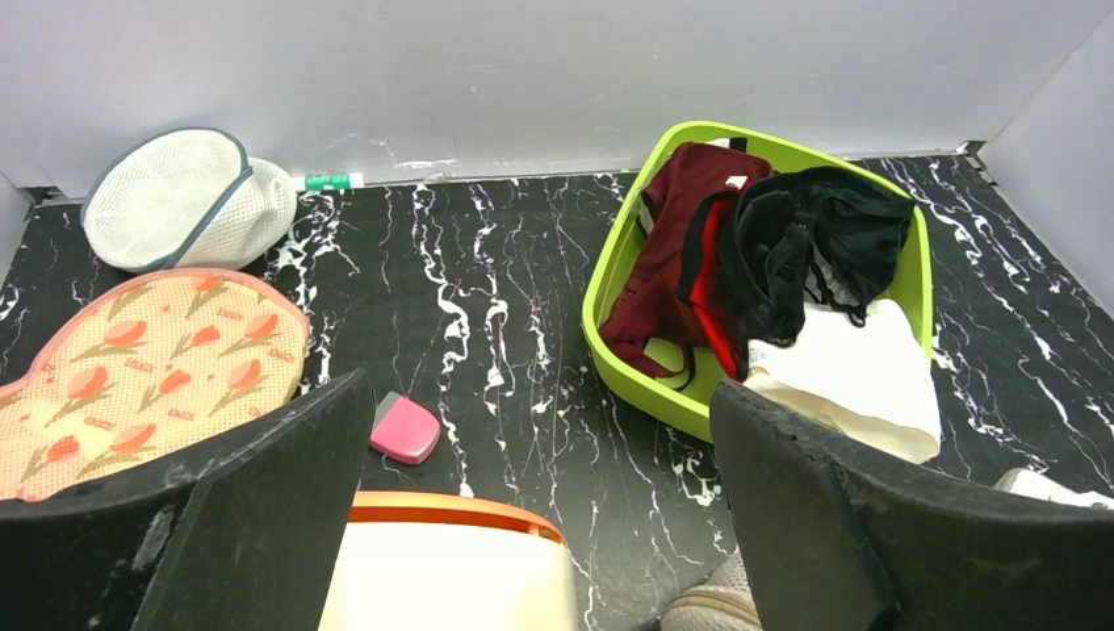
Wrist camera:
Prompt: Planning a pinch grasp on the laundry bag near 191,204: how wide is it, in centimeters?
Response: 18.6 cm

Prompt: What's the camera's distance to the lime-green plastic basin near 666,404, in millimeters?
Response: 424 mm

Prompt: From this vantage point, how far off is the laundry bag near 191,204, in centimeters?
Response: 51.0 cm

